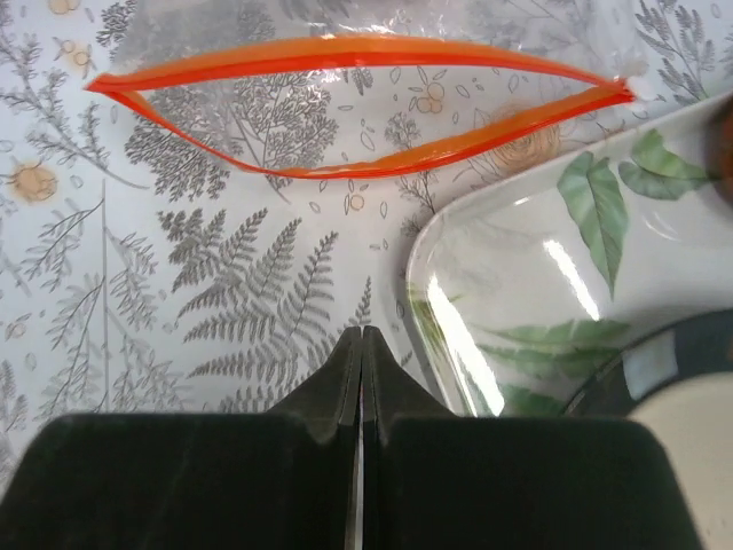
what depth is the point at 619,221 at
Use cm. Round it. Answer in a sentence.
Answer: The point at 619,221 sits 23 cm from the camera.
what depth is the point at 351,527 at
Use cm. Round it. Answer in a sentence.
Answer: The point at 351,527 sits 7 cm from the camera.
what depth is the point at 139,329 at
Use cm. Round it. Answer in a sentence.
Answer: The point at 139,329 sits 22 cm from the camera.
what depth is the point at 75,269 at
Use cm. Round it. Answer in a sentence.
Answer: The point at 75,269 sits 22 cm from the camera.
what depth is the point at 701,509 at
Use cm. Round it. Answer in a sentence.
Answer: The point at 701,509 sits 22 cm from the camera.
